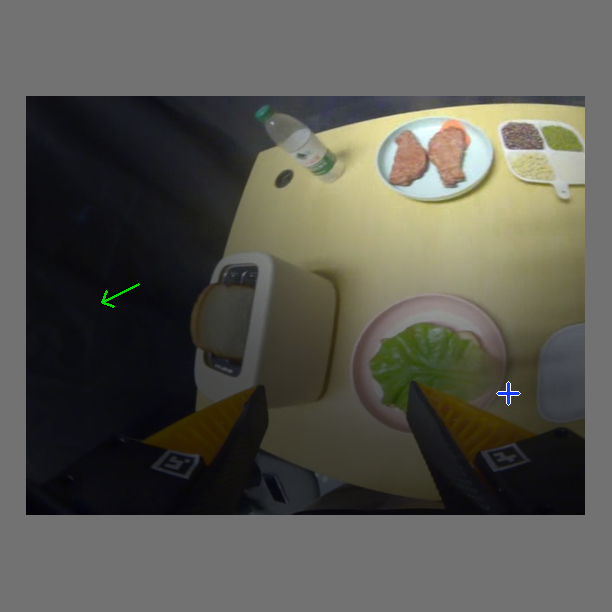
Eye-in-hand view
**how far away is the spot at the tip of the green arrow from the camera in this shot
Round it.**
~0.64 metres

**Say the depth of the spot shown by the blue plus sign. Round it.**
~0.28 metres

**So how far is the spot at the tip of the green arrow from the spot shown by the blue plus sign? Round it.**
~0.90 metres

